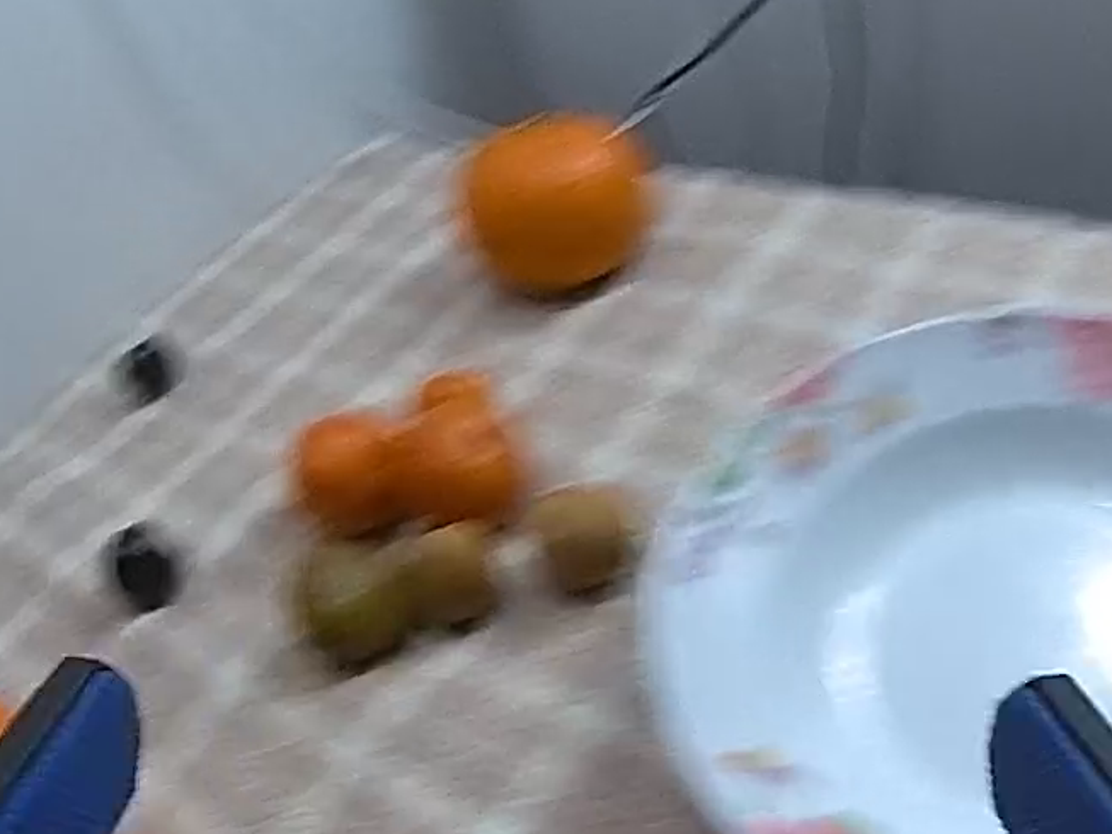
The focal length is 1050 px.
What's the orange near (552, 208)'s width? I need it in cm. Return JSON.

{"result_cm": 6.8}

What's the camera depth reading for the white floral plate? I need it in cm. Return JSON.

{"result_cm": 24.7}

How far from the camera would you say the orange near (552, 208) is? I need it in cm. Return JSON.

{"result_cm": 35.8}

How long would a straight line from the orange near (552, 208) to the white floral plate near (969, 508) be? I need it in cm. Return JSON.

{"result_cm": 17.7}

